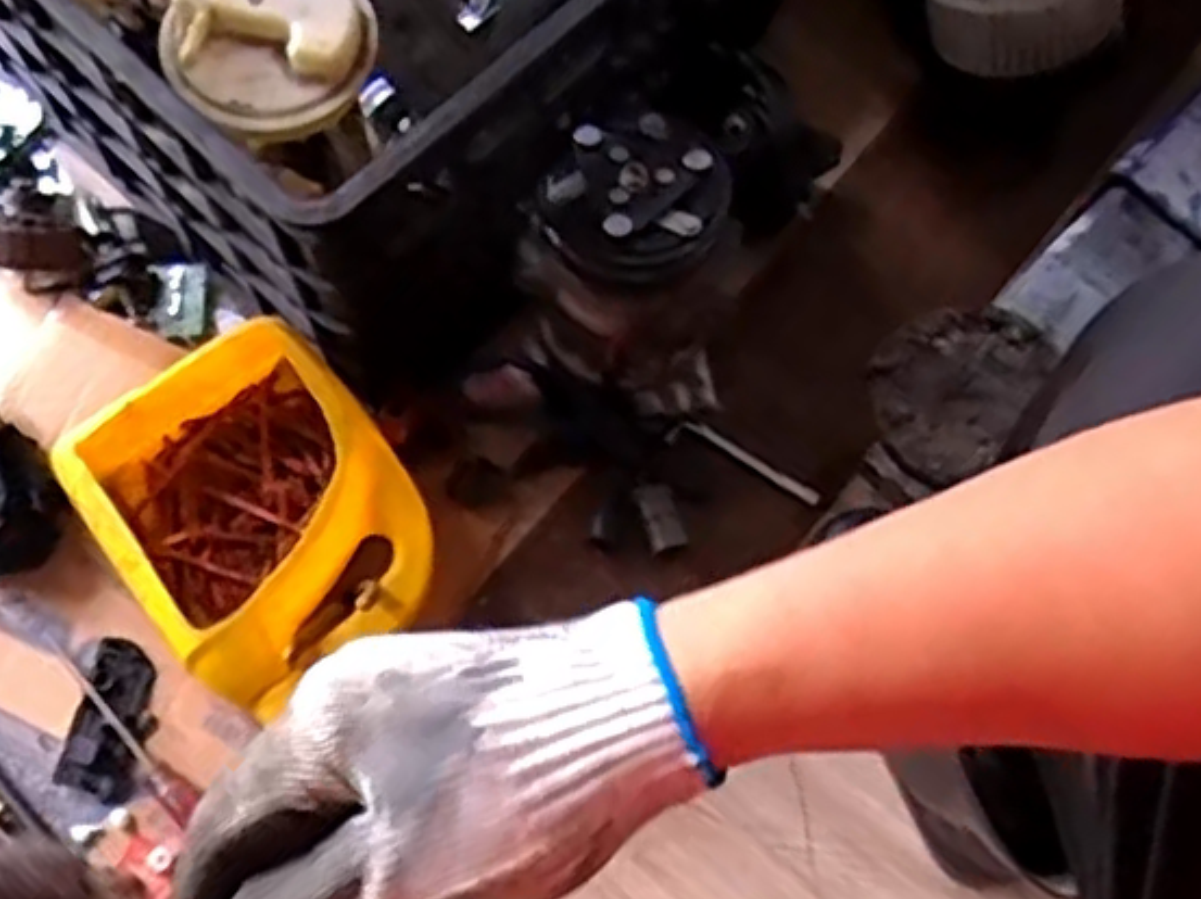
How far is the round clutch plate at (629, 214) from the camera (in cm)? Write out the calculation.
Edge pixels: (532, 205), (733, 205)
Real size ≈ 12.1 cm
Size in the image = 733 - 532 = 201 px
Focal length ≈ 1250 px
Distance = focal length · real size / size in the image = 1250 · 12.1 / 201 = 75.2 cm
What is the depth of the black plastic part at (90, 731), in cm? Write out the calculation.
Edge pixels: (132, 641), (95, 800)
Real size ≈ 10.6 cm
Size in the image = √((132 - 95)² + (800 - 641)²) = 163 px
Distance = focal length · real size / size in the image = 1250 · 10.6 / 163 = 81.3 cm
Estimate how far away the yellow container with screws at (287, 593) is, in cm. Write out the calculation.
Edge pixels: (197, 347), (387, 633)
Real size ≈ 22.3 cm
Size in the image = √((387 - 197)² + (633 - 347)²) = 343 px
Distance = focal length · real size / size in the image = 1250 · 22.3 / 343 = 81.3 cm
